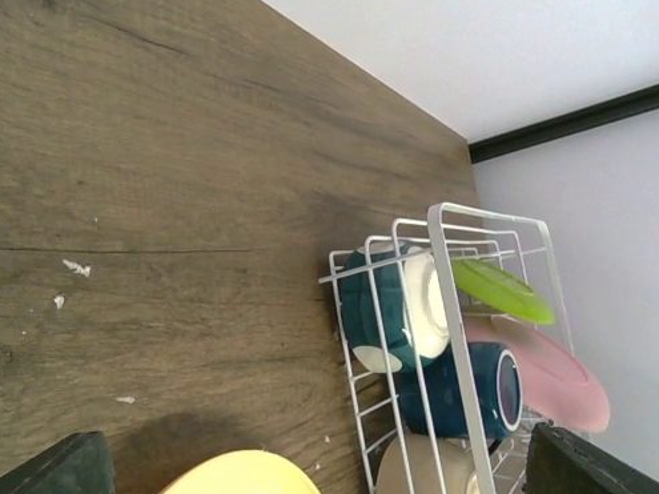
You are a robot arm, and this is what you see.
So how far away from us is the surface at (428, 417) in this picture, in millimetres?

373 millimetres

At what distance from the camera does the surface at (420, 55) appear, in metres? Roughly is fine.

0.59 metres

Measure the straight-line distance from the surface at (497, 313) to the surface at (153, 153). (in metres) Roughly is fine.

0.42 metres

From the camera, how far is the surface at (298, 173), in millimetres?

442 millimetres

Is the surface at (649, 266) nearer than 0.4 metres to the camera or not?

nope

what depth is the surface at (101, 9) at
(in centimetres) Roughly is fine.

30 centimetres

